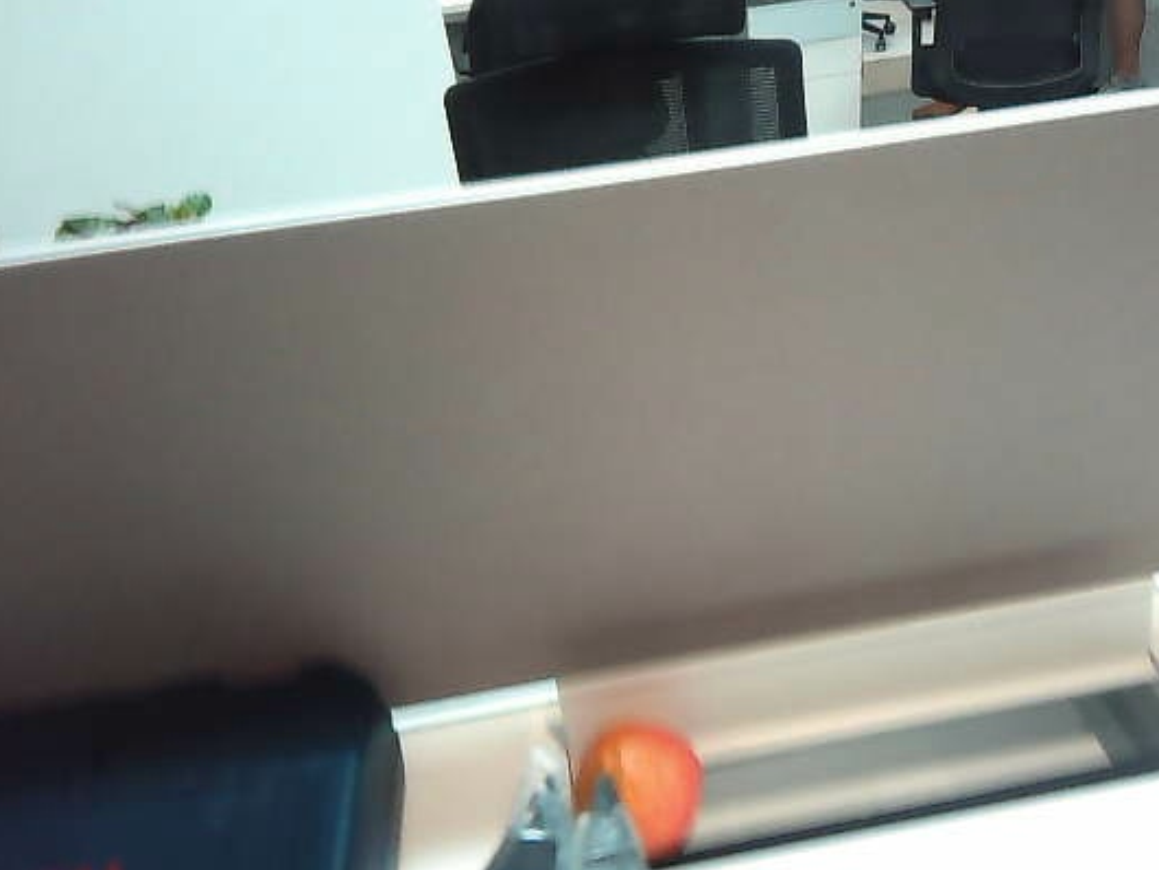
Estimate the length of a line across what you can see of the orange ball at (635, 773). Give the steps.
True span ≈ 7.1 cm
Endpoints: (588, 741), (696, 816)
Span in pixels = √((696 - 588)² + (816 - 741)²) = 131 px
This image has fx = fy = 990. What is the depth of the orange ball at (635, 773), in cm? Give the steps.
Depth = focal length × true span / span in pixels = 990 × 7.1 / 131 = 53.7 cm
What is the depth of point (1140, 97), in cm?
47.7
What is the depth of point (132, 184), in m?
1.624
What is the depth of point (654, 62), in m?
1.249
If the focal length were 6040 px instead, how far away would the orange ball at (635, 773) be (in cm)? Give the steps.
Depth = focal length × true span / span in pixels = 6040 × 7.1 / 131 = 327.4 cm
